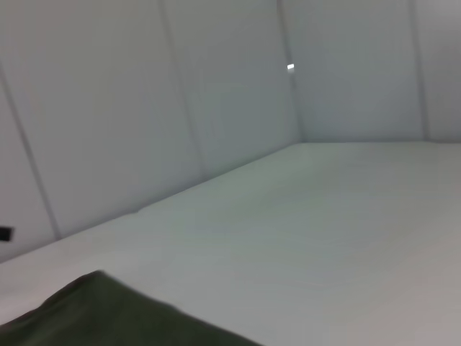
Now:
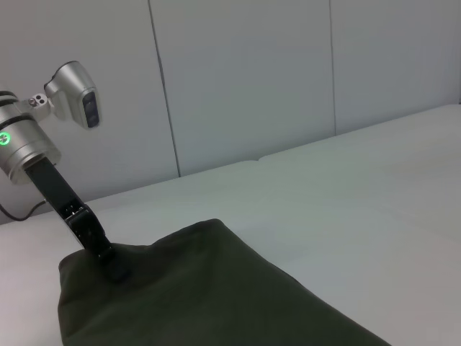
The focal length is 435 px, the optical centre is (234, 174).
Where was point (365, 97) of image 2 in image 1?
[226, 144]
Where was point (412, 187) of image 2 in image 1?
[266, 213]
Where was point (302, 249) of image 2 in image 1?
[178, 281]
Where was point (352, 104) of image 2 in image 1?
[216, 151]
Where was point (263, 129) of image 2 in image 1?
[138, 183]
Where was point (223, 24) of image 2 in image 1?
[85, 92]
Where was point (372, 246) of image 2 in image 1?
[235, 267]
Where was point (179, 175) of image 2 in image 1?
[58, 238]
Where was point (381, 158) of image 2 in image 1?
[243, 194]
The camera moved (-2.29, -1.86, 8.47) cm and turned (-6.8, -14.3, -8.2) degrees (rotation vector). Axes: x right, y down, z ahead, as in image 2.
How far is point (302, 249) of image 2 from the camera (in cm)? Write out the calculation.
Match in image 1: (178, 281)
Lens distortion: small
With the camera's turn undone = (178, 281) rotated by (6.8, 14.3, 8.2) degrees = (276, 226)
Parallax in x = 276 - 302 = -26 px
Pixels from centre = 276 - 234 = 42 px
Depth = (focal length * move right - pixels from centre * move ahead) / parallax = (435 * (-2.29) - 42 * 8.47) / (-26) = (-996.15 - 355.74) / (-26) = -1351.89 / (-26) = 52.0 cm
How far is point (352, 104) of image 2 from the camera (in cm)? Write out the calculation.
Match in image 1: (216, 151)
Lens distortion: small
With the camera's turn undone = (216, 151) rotated by (6.8, 14.3, 8.2) degrees = (334, 103)
Parallax in x = 334 - 352 = -18 px
Pixels from centre = 334 - 234 = 100 px
Depth = (focal length * move right - pixels from centre * move ahead) / parallax = (435 * (-2.29) - 100 * 8.47) / (-18) = (-996.15 - 847) / (-18) = -1843.15 / (-18) = 102.4 cm
